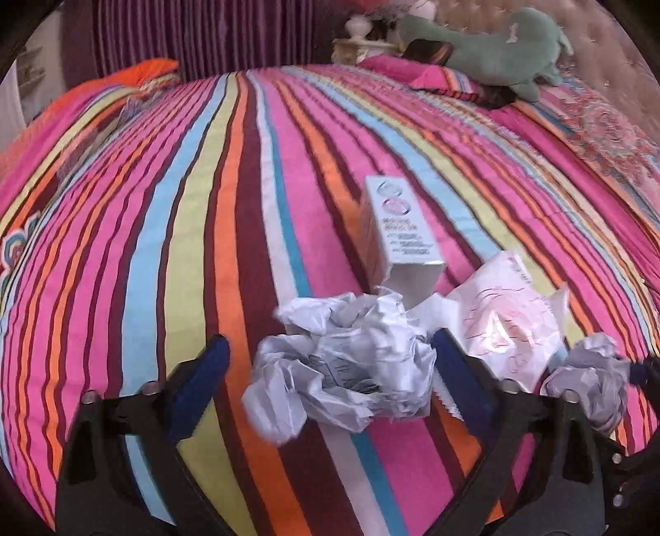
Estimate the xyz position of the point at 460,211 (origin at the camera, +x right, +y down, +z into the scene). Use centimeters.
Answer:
(12.5, -5.4, 21.5)

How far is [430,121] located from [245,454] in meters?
0.522

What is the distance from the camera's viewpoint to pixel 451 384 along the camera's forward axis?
8.5 cm

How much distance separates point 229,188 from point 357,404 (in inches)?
8.21

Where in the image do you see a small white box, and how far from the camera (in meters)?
[398, 237], 0.121 meters

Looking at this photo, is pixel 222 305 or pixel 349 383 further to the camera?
pixel 222 305

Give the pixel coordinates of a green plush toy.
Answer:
[499, 54]

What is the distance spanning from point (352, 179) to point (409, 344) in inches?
7.19

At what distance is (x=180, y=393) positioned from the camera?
6.4cm

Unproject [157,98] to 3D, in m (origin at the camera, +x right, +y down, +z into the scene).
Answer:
(-0.643, -0.635, 0.621)

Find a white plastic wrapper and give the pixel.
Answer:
(512, 322)

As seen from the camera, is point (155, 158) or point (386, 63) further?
point (386, 63)

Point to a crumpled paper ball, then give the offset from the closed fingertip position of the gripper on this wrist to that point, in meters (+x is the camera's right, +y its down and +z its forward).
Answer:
(346, 371), offset (0.007, 0.006, -0.036)

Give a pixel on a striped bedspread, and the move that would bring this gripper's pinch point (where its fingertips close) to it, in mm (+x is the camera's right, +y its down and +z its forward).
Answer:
[198, 247], offset (-98, -50, 42)

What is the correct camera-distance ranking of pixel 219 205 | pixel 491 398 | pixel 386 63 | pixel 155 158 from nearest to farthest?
1. pixel 491 398
2. pixel 219 205
3. pixel 155 158
4. pixel 386 63

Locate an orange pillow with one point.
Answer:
(144, 69)

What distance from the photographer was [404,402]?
87 millimetres

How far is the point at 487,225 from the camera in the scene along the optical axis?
0.207 meters

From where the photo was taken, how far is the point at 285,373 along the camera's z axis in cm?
9.3

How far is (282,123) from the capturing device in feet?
1.085

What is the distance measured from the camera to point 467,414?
69mm

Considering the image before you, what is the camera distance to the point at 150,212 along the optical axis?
0.196 meters

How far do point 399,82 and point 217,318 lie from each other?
0.883 meters
